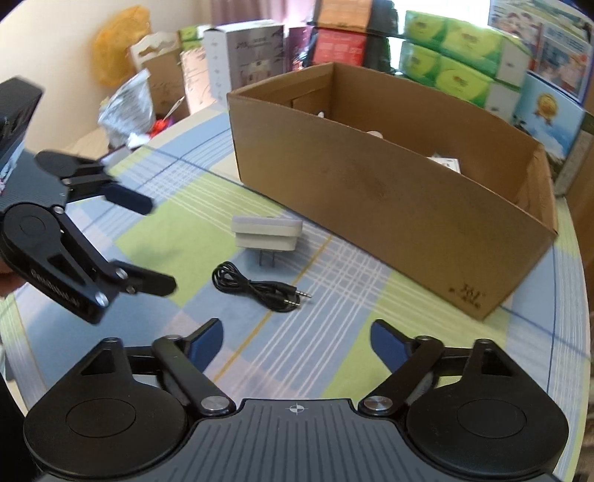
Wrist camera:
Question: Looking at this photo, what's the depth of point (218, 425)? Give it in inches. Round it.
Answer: 2 inches.

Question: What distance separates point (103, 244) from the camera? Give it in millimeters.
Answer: It's 290 millimeters away.

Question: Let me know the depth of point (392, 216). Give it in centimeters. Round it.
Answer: Approximately 23 centimeters.

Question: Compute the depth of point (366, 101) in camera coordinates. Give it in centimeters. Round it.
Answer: The camera is 37 centimeters from point (366, 101).

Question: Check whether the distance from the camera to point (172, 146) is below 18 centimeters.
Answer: No.

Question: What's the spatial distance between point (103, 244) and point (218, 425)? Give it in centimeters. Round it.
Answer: My estimate is 34 centimeters.

